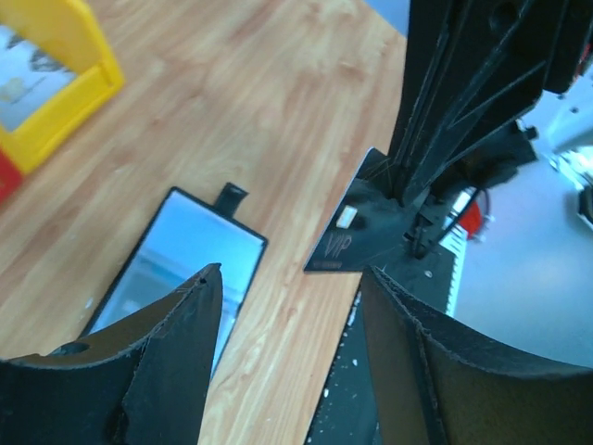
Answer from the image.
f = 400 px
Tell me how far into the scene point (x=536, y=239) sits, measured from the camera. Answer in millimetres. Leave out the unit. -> 618
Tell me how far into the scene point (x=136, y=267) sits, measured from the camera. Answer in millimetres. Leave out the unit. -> 318
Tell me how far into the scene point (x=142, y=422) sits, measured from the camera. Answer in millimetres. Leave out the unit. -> 70
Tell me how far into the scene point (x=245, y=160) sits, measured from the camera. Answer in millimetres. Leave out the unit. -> 413
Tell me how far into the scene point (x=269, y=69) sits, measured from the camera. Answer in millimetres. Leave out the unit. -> 476
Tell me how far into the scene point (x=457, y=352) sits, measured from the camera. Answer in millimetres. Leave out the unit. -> 74
